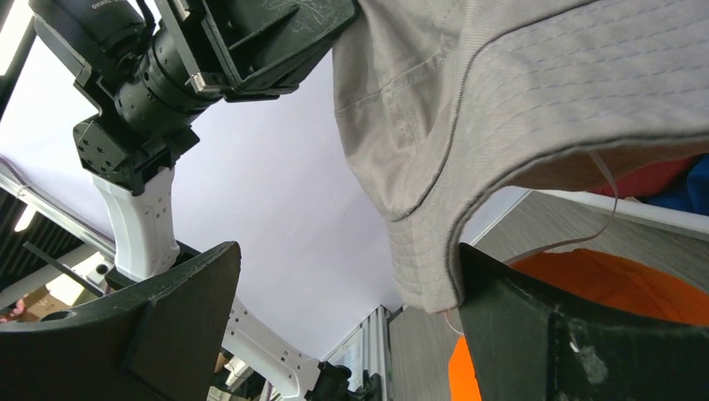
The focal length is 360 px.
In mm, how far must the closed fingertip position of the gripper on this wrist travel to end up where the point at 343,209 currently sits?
654

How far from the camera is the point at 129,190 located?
0.34 m

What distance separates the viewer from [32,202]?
31.63 inches

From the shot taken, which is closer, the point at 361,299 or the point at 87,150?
the point at 87,150

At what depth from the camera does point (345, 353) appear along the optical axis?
0.86 m

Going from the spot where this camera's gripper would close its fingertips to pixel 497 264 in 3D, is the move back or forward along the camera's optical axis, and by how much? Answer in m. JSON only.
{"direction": "back", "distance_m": 0.038}

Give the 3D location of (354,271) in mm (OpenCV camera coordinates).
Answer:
(9, 158, 857)

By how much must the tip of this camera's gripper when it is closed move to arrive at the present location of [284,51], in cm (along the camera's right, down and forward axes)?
(-3.5, -10.7, 5.9)

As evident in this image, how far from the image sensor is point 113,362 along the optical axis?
0.230 feet

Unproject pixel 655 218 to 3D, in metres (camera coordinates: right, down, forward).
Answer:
(0.261, 0.011, 0.304)

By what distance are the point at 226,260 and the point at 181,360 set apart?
0.131 feet

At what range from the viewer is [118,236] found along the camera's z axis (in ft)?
1.37

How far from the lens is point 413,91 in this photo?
7.54 inches

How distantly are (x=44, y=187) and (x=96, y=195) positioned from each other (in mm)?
117

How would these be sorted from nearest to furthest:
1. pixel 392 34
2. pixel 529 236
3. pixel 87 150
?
pixel 392 34 → pixel 87 150 → pixel 529 236

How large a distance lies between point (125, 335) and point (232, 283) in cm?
6.8

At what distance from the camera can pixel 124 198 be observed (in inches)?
13.82

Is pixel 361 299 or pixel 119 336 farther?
pixel 361 299

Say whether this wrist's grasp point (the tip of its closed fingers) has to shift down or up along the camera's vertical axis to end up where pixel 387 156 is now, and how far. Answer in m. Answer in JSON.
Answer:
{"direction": "up", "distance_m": 0.046}

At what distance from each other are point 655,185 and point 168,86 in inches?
16.32

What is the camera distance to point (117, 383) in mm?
71

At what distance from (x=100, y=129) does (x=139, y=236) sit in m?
0.16

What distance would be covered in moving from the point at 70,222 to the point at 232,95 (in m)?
0.82

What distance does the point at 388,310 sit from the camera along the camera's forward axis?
87.7 cm

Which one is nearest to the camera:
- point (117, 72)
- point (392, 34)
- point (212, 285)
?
point (212, 285)

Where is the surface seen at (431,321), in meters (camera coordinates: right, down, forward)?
(0.150, 0.216, 0.670)

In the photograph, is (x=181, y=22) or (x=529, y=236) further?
(x=529, y=236)
